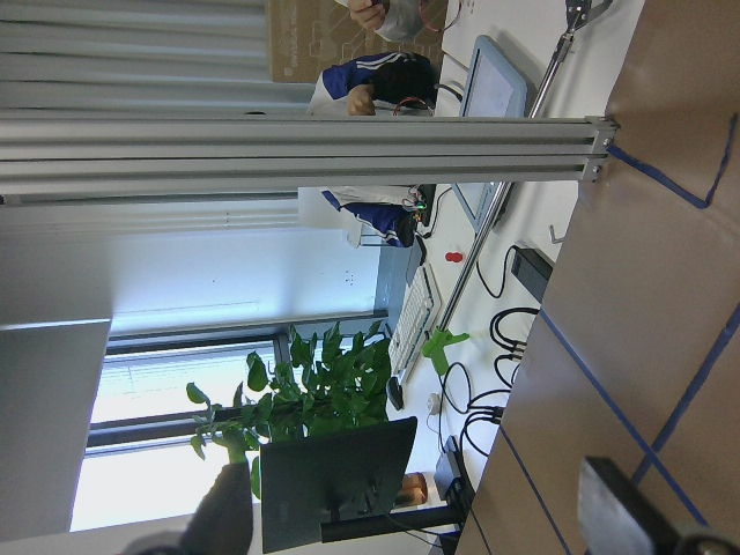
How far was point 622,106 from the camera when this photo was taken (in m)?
0.55

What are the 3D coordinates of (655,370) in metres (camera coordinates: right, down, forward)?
(0.278, 0.096, 0.532)

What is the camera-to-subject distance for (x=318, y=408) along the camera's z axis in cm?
302.8

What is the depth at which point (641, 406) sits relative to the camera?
0.56m

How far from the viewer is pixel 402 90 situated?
4.748 feet

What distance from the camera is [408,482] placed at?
1.47 metres

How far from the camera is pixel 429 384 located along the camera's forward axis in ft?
4.52

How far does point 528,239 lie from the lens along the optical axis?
87.6 cm

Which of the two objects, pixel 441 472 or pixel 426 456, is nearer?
pixel 441 472

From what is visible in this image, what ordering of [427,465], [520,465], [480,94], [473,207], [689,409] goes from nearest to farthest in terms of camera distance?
[689,409], [520,465], [480,94], [473,207], [427,465]

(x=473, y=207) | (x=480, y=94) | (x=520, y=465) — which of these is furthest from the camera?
(x=473, y=207)

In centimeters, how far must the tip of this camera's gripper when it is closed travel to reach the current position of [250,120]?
39.2

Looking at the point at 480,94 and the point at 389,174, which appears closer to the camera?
the point at 389,174

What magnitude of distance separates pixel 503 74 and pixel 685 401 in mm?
575

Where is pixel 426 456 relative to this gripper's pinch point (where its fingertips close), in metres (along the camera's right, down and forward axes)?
(0.123, 0.431, 1.283)

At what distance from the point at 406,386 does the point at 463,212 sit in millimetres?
663

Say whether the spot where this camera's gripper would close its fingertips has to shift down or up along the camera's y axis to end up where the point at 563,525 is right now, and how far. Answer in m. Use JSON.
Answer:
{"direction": "down", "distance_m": 0.275}

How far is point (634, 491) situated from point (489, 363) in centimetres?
94.6

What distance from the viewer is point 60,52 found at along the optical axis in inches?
112.53

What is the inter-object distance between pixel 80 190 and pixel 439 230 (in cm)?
87.8

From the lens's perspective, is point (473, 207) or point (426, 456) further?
point (426, 456)

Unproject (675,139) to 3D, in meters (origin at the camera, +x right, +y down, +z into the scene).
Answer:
(0.274, -0.123, 0.488)

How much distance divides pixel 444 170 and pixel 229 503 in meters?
0.45

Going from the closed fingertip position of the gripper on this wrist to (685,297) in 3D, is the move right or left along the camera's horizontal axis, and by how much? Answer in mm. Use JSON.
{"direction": "right", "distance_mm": 273}

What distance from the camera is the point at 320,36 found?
2661mm

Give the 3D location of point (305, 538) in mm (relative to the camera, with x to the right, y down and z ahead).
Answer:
(-166, 618, 1250)

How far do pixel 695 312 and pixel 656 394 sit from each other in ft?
0.33
